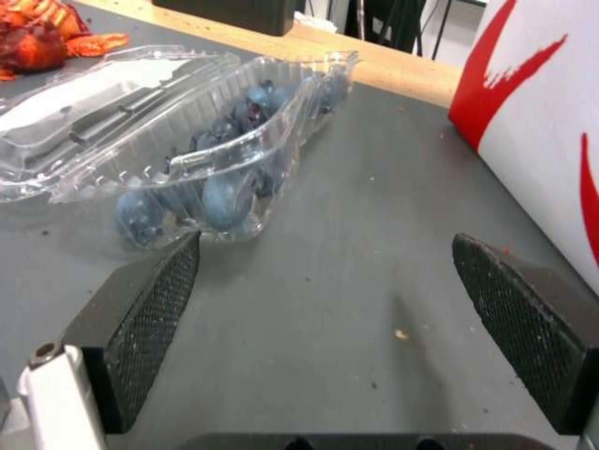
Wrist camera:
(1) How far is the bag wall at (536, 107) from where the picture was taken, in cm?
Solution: 20 centimetres
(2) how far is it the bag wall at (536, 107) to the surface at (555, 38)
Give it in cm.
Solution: 3 centimetres
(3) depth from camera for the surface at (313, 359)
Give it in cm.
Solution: 12 centimetres
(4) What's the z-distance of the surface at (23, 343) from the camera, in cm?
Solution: 10 centimetres
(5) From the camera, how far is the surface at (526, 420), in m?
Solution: 0.11 metres
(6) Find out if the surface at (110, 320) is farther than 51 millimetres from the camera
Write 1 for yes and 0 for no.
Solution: 1
